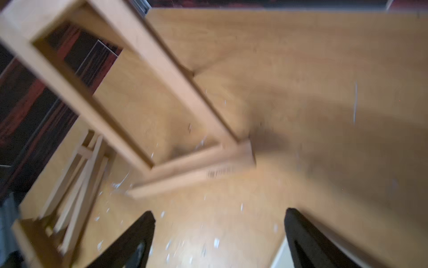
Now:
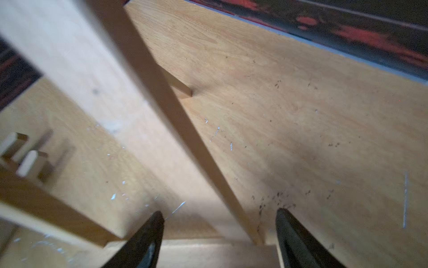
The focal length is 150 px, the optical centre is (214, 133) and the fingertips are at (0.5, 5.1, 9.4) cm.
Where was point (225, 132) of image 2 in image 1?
[220, 94]
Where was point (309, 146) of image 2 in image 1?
[281, 85]
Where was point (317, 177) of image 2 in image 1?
[288, 105]
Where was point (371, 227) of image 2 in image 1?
[329, 128]
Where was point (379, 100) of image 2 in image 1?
[335, 35]
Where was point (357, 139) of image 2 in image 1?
[317, 70]
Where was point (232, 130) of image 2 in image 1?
[225, 92]
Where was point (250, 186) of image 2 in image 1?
[240, 124]
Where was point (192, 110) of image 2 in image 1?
[195, 86]
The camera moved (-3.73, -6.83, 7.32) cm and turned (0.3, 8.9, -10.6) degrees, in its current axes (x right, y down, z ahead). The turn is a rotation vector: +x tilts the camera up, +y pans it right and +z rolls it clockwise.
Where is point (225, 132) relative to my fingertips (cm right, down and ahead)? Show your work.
Same point in image 1: (220, 94)
Lens distortion: small, but non-square pixels can throw off triangulation
Estimated depth ~ 21.5 cm
Right of the camera = (x - centre x) * depth / focal length = (225 - 214) * 21.5 / 150 = 1.6 cm
Down from the camera = (y - centre y) * depth / focal length = (132 - 133) * 21.5 / 150 = -0.1 cm
Offset = (right, down, depth) - fingertips = (1.6, -0.1, 21.5) - (0.5, 5.1, 9.4) = (1.1, -5.2, 12.1) cm
Between the fingers? no
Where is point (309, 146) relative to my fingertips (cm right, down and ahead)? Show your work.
Same point in image 1: (281, 85)
Lens distortion: small
Corrected for the turn = (281, 85) rotated by (-0.3, -8.9, 10.6) degrees = (262, 99)
Shift in x = 262 - 309 = -47 px
Pixels from centre = 262 - 214 = 48 px
Depth = (focal length * move right - pixels from centre * move ahead) / shift = (150 * (-3.73) - 48 * 7.32) / (-47) = (-559.5 - 351.36) / (-47) = -910.86 / (-47) = 19.4 cm
Right of the camera = (x - centre x) * depth / focal length = (309 - 214) * 19.4 / 150 = 12.3 cm
Down from the camera = (y - centre y) * depth / focal length = (146 - 133) * 19.4 / 150 = 1.7 cm
Offset = (right, down, depth) - fingertips = (12.3, 1.7, 19.4) - (0.5, 5.1, 9.4) = (11.8, -3.4, 10.0) cm
Between the fingers? no
